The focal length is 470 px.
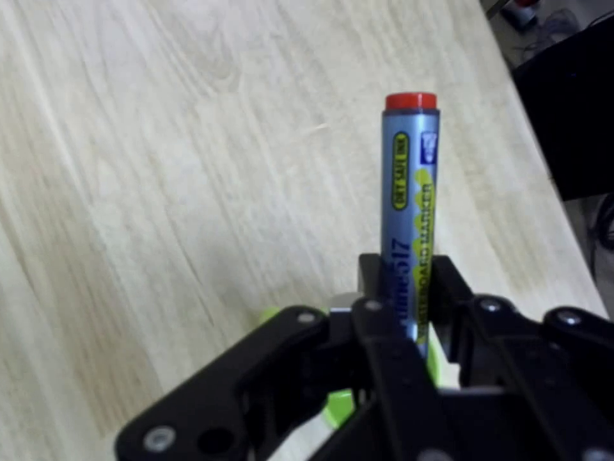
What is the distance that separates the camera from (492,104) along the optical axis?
1.434ft

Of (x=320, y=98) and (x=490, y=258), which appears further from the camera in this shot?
(x=490, y=258)

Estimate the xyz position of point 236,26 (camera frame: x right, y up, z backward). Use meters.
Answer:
(-0.057, 0.167, -0.388)

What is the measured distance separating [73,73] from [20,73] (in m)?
0.035

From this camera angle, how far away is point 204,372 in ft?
0.328

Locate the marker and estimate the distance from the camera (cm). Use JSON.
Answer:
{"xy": [409, 185], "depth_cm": 15.0}

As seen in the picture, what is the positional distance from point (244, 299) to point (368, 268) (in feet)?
0.775

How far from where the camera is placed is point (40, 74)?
13.95 inches

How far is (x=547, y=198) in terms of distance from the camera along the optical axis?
1.459 feet

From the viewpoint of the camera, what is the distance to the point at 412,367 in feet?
0.307

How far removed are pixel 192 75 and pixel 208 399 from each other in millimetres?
333

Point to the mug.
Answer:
(339,406)

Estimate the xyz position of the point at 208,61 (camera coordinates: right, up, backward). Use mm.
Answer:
(-79, 136, -381)

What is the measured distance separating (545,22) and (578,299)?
3.758ft

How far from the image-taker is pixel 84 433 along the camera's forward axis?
1.133 feet

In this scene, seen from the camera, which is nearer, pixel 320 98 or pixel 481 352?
pixel 481 352

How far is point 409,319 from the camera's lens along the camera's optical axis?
15.8 cm

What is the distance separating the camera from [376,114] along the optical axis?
41.0 cm

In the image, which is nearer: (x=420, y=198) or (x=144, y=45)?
(x=420, y=198)
